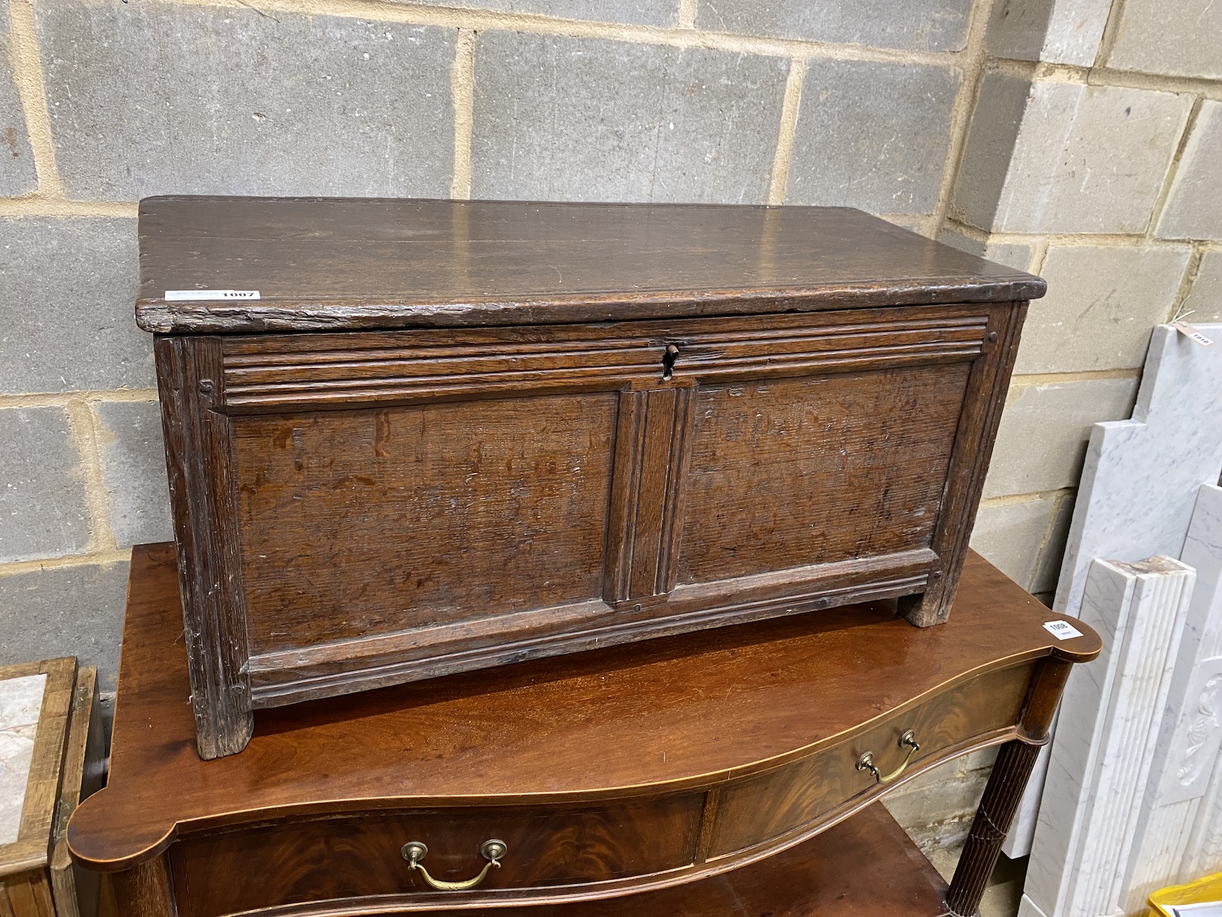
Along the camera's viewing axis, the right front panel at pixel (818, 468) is 1.42 m out.
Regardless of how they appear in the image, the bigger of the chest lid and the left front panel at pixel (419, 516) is the chest lid.
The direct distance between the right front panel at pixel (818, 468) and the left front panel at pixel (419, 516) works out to 0.42 m.
